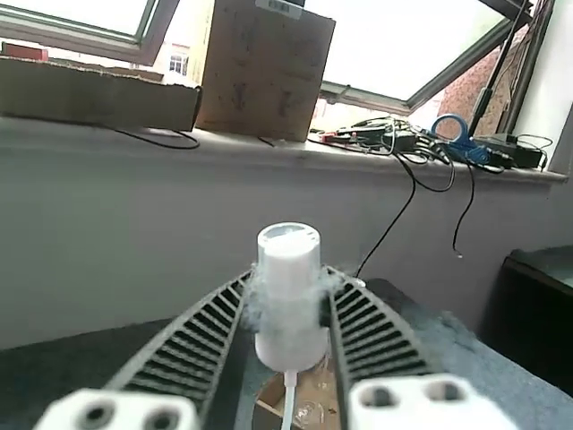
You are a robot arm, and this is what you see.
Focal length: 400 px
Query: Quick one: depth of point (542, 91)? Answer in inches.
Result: 57 inches
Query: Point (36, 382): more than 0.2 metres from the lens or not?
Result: yes
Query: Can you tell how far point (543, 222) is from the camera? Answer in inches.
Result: 53 inches
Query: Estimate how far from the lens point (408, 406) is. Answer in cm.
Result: 7 centimetres
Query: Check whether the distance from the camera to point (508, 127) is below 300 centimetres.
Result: yes
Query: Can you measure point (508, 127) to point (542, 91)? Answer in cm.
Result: 16 centimetres
